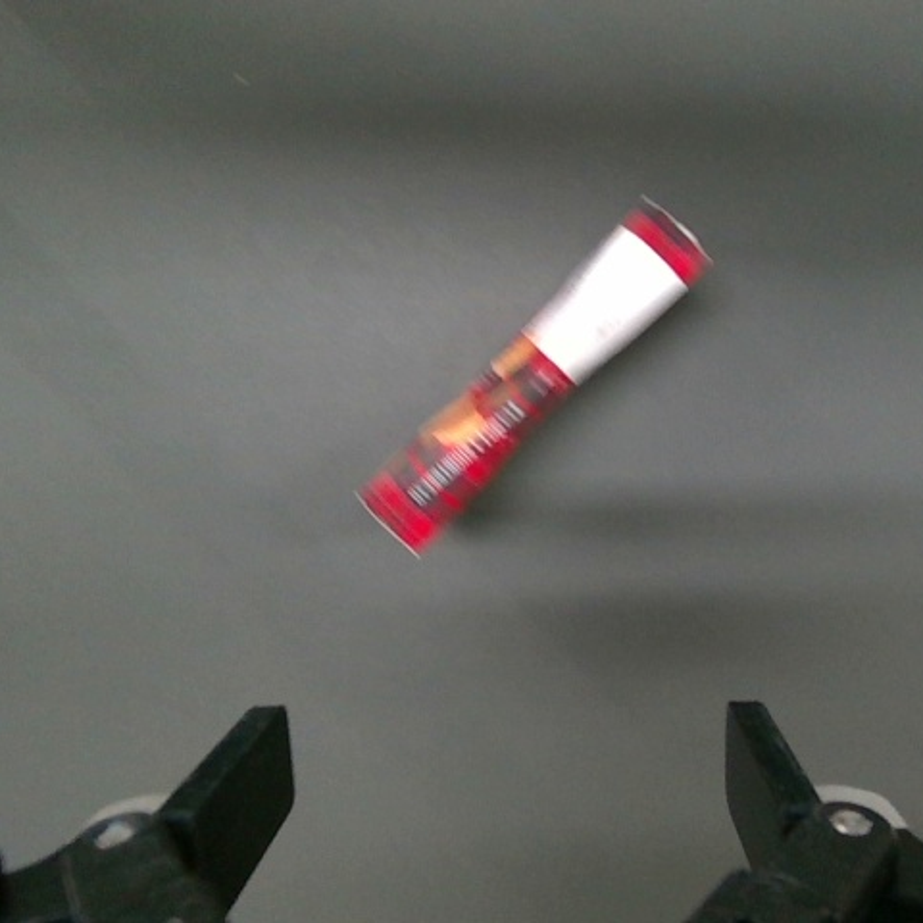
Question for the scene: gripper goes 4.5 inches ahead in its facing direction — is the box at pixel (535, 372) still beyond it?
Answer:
Yes.
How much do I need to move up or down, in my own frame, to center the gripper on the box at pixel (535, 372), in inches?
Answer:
2.6 inches up.
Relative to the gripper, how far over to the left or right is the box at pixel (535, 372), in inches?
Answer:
0.1 inches right.
